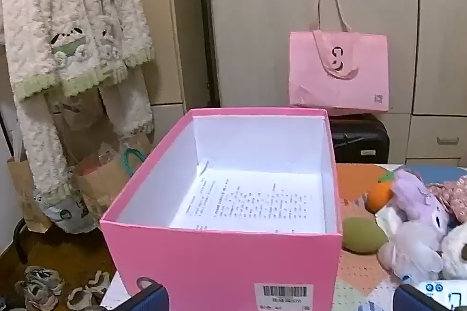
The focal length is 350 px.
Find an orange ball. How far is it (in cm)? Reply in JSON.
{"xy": [378, 196], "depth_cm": 45.0}
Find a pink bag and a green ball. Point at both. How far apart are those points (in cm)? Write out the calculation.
Pink bag: at (337, 71), depth ≈ 102.8 cm
Green ball: at (363, 236), depth ≈ 38.7 cm
Gap across the image ≈ 46.2 cm
Depth gap = 102.8 − 38.7 = 64.1 cm
Total distance = √(gap across the image² + depth gap²) = √(46.2² + 64.1²) = 79.0 cm
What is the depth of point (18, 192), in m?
1.190
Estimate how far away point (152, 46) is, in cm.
108.1
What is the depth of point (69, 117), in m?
1.270
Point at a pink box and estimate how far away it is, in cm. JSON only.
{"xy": [230, 215], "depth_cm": 46.6}
